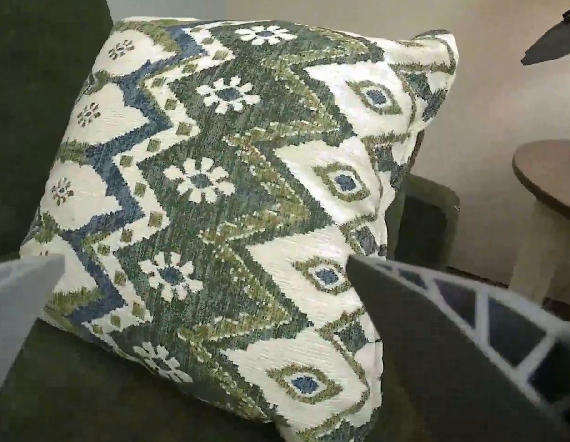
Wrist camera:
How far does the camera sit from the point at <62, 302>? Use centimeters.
40.5cm
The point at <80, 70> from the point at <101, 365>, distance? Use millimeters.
502mm
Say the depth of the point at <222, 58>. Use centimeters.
40.6cm
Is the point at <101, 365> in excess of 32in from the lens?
Nope
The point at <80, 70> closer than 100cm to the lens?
Yep
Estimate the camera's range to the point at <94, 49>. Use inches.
28.7in
